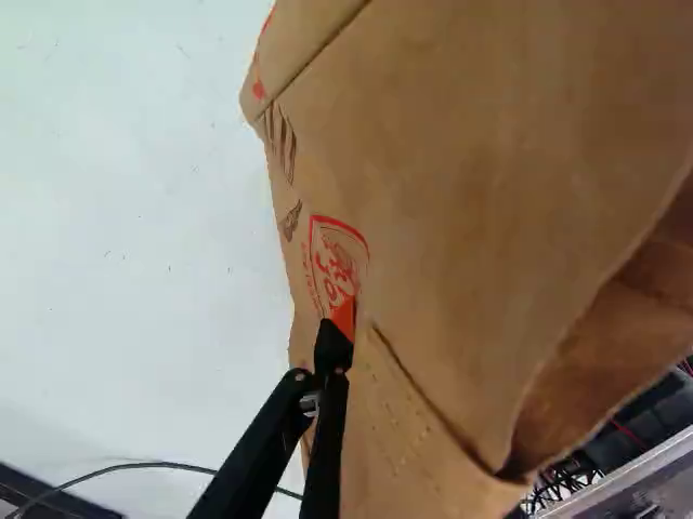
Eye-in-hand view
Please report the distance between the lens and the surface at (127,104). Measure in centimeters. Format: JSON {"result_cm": 33.1}
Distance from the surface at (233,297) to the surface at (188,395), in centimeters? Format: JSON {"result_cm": 28.0}
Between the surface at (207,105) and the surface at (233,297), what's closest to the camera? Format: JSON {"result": "surface at (207,105)"}
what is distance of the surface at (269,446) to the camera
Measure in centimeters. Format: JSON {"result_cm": 9.6}
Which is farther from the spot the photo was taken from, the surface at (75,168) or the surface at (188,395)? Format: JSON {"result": "surface at (188,395)"}
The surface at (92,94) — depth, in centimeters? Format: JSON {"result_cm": 32.1}
